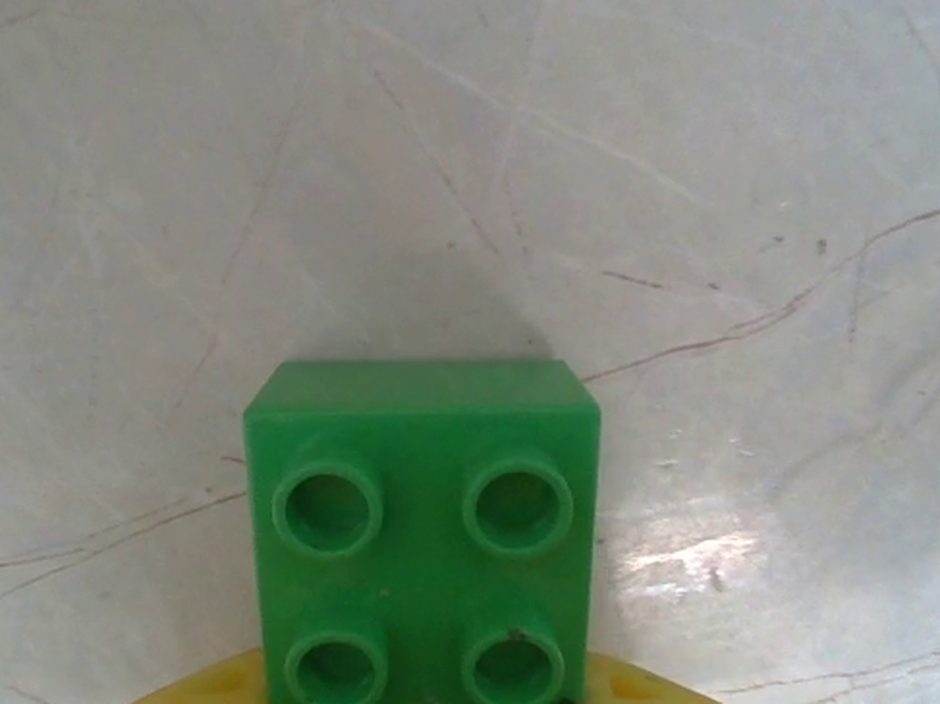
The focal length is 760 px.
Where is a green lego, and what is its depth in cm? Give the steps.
Position in the image: (423, 492)
Opposite edges: (263, 619), (585, 619)
Size in the image = 585 - 263 = 322 px
True size ≈ 3.0 cm
Depth = focal length × true size / size in the image = 760 × 3.0 / 322 = 7.1 cm
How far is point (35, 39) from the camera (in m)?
0.073
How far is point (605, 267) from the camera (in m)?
0.083
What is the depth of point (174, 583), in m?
0.091
